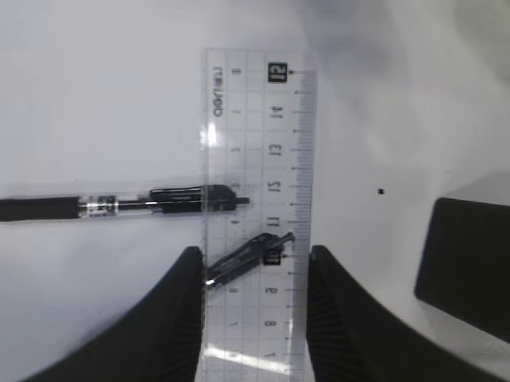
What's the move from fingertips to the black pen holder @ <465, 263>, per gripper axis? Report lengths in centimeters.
13.3 cm right, 7.7 cm down and 9.6 cm forward
